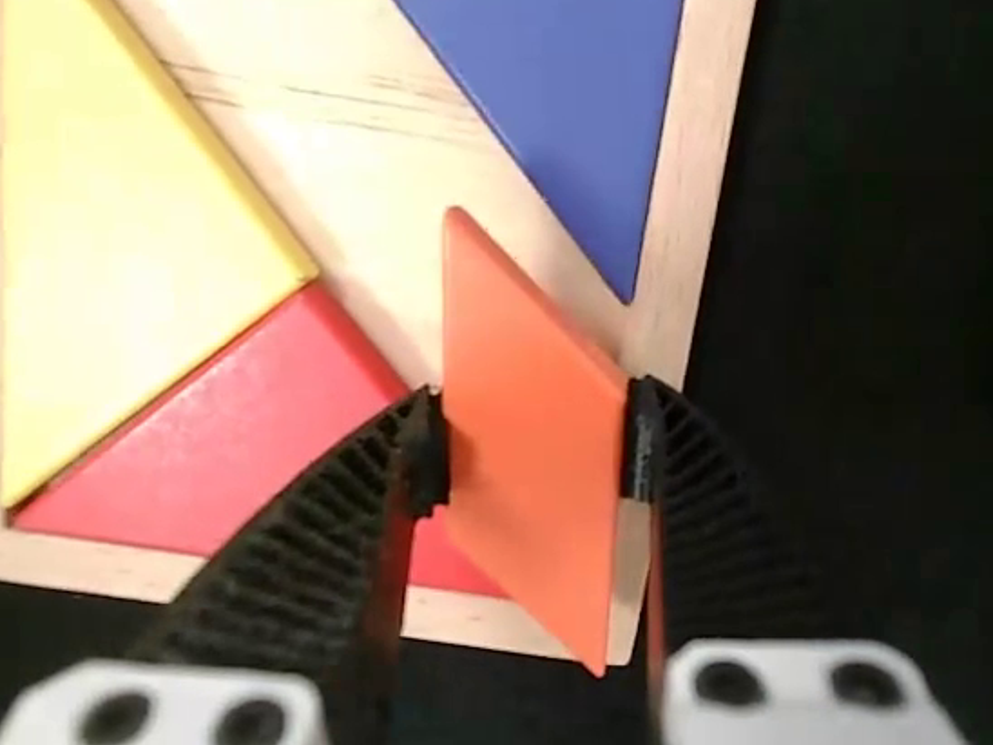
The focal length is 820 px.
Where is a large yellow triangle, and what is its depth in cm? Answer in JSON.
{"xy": [125, 225], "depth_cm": 12.9}
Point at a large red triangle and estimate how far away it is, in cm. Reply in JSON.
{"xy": [220, 443], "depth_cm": 13.6}
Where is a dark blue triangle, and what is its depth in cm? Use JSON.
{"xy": [546, 82], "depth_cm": 12.2}
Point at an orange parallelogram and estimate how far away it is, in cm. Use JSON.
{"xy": [530, 497], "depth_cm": 11.8}
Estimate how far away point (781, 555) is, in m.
0.092
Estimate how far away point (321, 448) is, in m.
0.136
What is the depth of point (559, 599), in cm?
12.1
